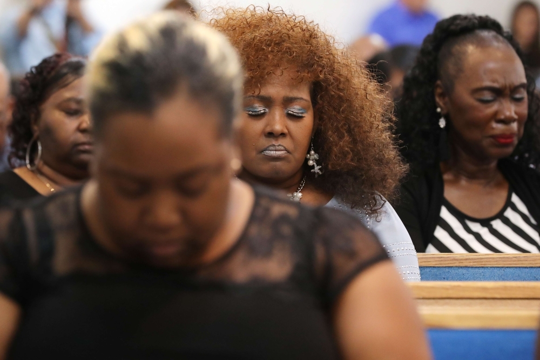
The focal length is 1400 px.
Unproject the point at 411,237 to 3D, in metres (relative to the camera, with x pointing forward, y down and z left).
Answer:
(5.21, 0.21, -0.52)

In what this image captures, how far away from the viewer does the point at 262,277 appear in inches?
82.9

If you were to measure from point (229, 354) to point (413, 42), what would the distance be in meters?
8.56

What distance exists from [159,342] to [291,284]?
22cm

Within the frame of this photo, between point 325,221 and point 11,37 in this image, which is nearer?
point 325,221

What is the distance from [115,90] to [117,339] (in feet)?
1.22

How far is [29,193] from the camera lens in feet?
15.6

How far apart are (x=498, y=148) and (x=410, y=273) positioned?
5.39 ft

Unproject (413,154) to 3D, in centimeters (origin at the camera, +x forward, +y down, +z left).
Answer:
(585, -10, -60)

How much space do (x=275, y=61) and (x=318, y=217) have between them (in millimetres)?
2093

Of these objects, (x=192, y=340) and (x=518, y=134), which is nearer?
(x=192, y=340)

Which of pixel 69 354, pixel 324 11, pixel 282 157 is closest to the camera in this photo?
pixel 69 354

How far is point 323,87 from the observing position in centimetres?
451

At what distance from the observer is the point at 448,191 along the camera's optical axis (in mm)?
5758

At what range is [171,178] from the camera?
1931mm

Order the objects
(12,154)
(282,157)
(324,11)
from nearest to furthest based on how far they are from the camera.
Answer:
(282,157)
(12,154)
(324,11)

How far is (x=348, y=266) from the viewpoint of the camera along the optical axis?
2.14 meters

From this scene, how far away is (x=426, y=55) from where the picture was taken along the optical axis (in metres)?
6.15

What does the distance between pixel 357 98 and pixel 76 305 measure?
8.70 ft

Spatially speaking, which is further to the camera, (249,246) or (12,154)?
(12,154)

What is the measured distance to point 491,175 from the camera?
5.92 m

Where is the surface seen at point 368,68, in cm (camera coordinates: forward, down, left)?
(526, -42, -37)

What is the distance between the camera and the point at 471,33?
592 centimetres
